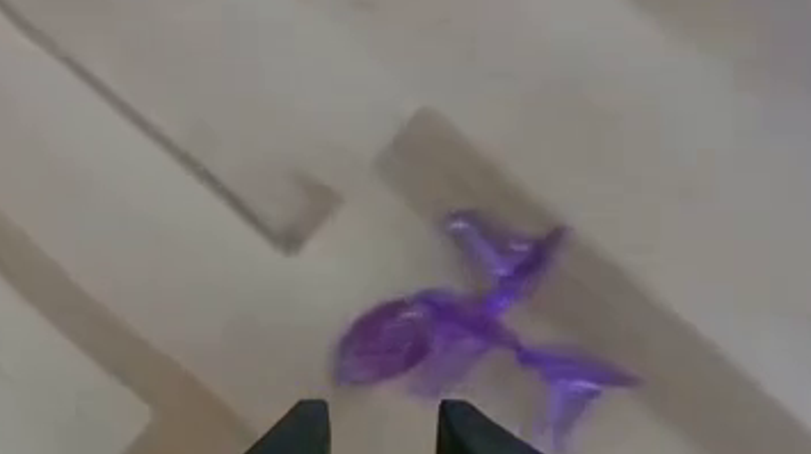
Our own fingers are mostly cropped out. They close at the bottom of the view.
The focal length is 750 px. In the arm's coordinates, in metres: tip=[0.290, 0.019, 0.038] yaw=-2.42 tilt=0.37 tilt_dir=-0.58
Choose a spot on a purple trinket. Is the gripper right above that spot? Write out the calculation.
Purple trinket: at (480, 338)
Going straight down, the gripper lands at: (400, 404)
Offset right in the picture: about 0.016 m
Offset up in the picture: about 0.014 m
Picture right, in the arm's axes = (cos(yaw), sin(yaw)) = (cos(-2.42), sin(-2.42)) = (-0.751, -0.661)
Picture up, in the arm's axes = (-sin(yaw), cos(yaw)) = (0.661, -0.751)
Move = offset right * picture right + offset up * picture up = 0.016 * (-0.751, -0.661) + 0.014 * (0.661, -0.751) = (-0.003, -0.021) m
Goal = tip + move = (0.290, 0.019) + (-0.003, -0.021) = (0.287, -0.002) m
Distance to move = sqrt((-0.003)^2 + (-0.021)^2) = 0.021 m
Lined up (within 0.02 m)? 0.021 >= 0.02, so no
